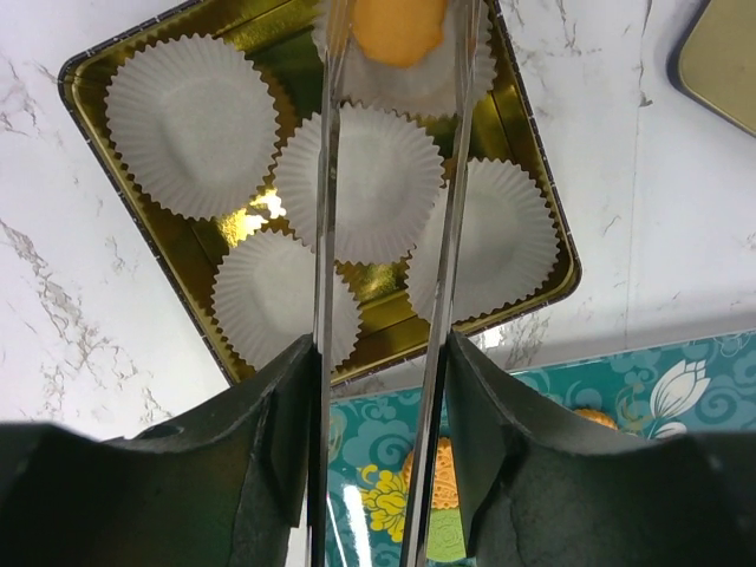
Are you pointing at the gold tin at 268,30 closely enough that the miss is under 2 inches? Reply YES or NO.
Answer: NO.
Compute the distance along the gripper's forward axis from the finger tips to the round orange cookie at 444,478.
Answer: 0.3 inches.
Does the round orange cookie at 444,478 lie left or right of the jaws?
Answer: Right.
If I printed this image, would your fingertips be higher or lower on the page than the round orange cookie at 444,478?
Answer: Higher.
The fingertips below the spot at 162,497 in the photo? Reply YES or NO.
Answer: NO.
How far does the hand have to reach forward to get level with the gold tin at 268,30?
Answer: 5.3 inches.
